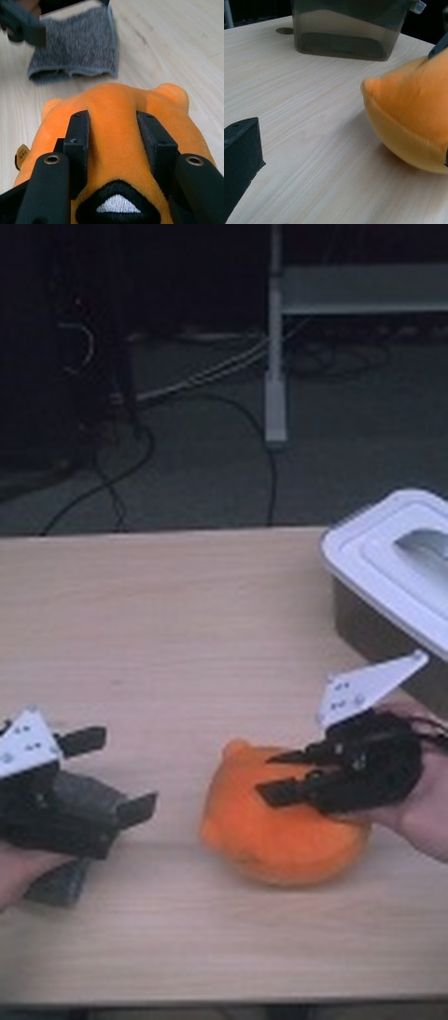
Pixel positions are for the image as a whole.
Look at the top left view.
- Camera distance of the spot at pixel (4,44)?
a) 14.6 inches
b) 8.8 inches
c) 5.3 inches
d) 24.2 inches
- a) 14.6 inches
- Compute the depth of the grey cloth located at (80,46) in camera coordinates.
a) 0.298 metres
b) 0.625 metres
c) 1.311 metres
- a) 0.298 metres
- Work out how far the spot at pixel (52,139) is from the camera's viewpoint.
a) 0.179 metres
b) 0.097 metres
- b) 0.097 metres
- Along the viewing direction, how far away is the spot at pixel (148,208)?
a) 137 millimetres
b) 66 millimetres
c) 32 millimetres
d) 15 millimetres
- b) 66 millimetres
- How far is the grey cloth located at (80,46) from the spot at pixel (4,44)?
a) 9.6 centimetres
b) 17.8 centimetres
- b) 17.8 centimetres
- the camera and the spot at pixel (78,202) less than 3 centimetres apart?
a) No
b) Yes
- a) No
